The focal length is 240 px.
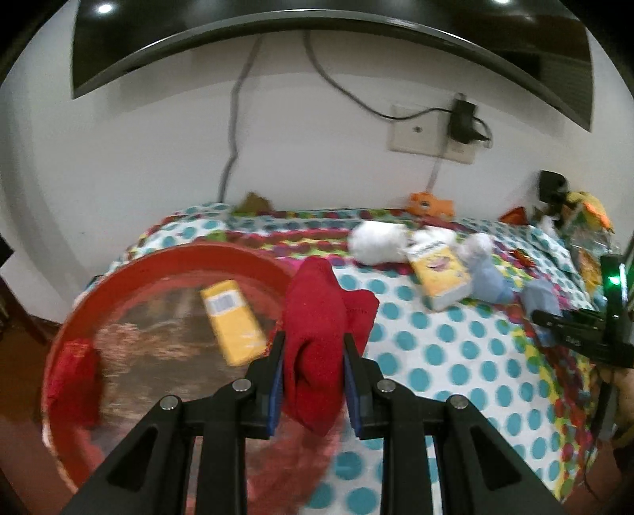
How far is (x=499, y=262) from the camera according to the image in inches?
12.38

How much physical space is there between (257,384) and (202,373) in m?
0.15

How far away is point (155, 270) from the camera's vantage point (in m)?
0.28

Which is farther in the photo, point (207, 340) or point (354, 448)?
point (207, 340)

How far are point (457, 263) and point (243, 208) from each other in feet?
1.15

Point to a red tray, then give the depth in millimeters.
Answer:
(253, 255), 265 millimeters

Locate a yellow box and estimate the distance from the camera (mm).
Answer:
[234,321], 179 mm

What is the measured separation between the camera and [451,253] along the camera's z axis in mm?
252

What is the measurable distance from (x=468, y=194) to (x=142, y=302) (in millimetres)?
571

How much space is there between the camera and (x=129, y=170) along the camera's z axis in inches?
13.44

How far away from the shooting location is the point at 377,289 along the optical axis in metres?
0.28

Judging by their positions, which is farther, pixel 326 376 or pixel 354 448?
pixel 354 448

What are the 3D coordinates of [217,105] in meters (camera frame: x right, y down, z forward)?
(-0.149, -0.261, 0.290)

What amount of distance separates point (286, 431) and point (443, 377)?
5.82 inches

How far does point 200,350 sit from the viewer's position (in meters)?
0.21

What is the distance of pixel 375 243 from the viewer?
0.27 metres

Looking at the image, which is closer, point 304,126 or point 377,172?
point 304,126

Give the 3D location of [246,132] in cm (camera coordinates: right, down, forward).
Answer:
(-10.6, -22.2, 32.9)

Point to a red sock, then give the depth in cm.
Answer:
[317, 340], 10.1 cm

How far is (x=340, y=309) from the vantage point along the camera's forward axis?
0.389ft
